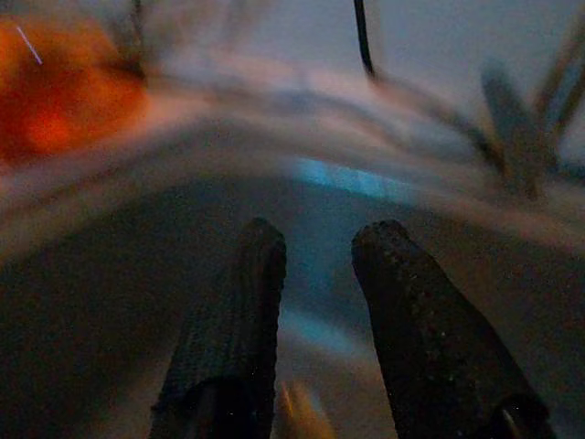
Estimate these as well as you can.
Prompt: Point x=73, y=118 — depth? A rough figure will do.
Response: 26 centimetres

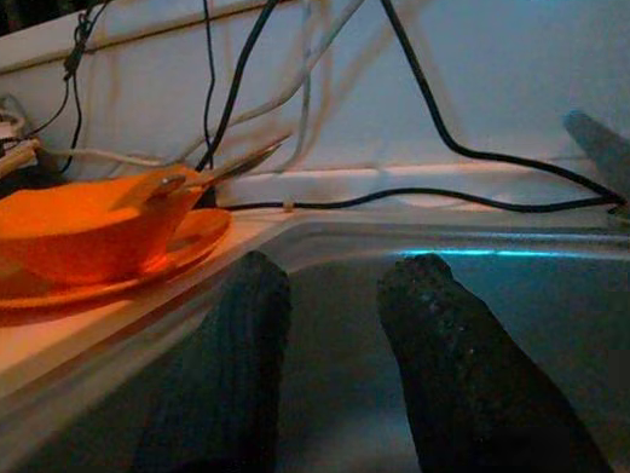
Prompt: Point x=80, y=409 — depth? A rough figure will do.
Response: 22 centimetres

